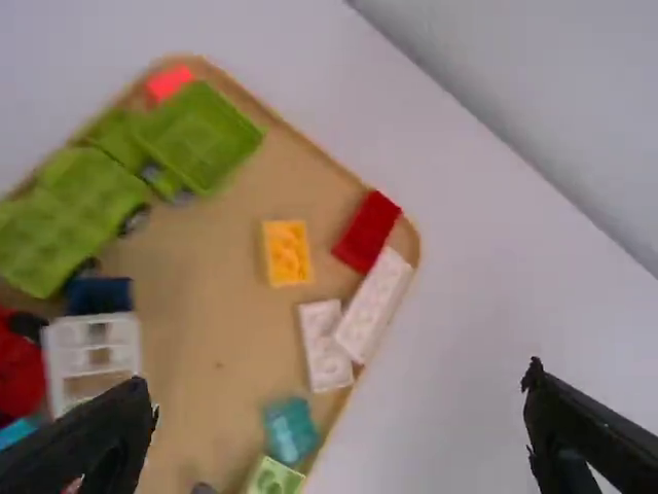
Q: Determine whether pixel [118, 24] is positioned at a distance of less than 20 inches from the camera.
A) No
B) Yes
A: B) Yes
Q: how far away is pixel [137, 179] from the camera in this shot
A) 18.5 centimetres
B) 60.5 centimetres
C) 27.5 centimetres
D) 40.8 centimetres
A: C) 27.5 centimetres
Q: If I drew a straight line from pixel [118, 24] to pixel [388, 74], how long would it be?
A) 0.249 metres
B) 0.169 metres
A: A) 0.249 metres
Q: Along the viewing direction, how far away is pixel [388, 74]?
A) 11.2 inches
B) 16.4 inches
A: B) 16.4 inches
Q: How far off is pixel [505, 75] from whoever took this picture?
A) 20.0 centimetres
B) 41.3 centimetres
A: B) 41.3 centimetres
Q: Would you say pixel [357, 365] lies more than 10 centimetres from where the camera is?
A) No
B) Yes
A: B) Yes
